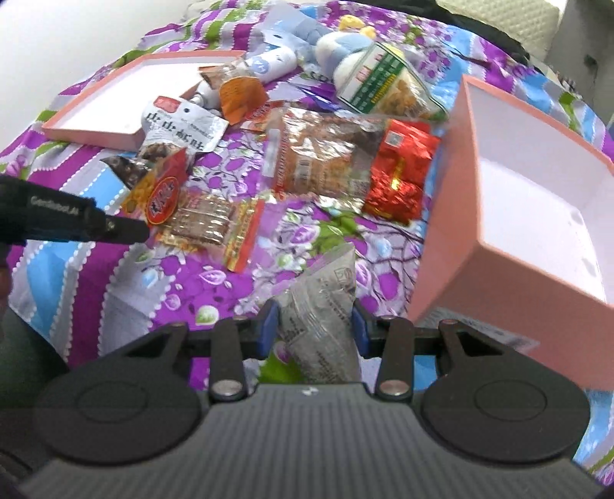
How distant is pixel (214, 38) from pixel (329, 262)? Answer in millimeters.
781 mm

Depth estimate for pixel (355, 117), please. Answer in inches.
11.5 in

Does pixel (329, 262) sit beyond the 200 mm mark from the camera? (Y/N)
N

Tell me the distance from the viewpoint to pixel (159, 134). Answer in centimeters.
27.6 cm

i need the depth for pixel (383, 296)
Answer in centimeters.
22.0 cm

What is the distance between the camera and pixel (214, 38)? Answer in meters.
0.612 m

